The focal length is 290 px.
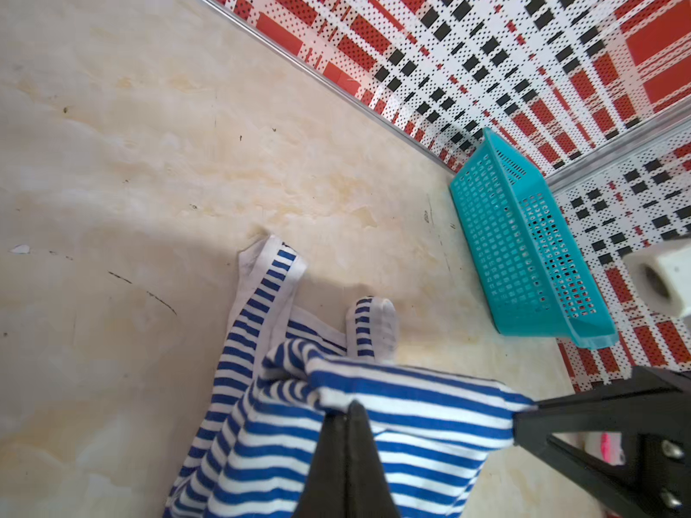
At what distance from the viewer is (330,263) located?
0.30 meters

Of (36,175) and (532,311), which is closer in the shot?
(36,175)

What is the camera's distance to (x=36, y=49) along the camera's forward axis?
0.20 m

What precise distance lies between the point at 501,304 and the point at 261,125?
41.5 centimetres

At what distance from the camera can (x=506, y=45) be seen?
461mm

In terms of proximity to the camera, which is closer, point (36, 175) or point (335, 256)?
point (36, 175)

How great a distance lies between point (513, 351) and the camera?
479mm

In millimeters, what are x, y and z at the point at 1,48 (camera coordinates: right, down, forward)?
(-230, -132, 189)

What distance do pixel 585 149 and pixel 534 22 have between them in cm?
35.3

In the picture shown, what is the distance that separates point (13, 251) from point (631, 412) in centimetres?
33.8

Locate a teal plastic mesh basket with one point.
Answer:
[526,251]

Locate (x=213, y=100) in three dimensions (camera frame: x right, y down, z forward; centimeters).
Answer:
(-13.1, -14.8, 28.6)

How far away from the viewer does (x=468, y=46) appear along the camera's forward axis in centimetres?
45.9

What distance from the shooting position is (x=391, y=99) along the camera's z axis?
0.53 m

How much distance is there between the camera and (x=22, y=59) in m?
0.19

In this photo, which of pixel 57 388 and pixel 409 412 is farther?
pixel 57 388

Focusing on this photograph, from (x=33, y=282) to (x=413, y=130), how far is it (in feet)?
1.91

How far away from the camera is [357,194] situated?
0.38 m
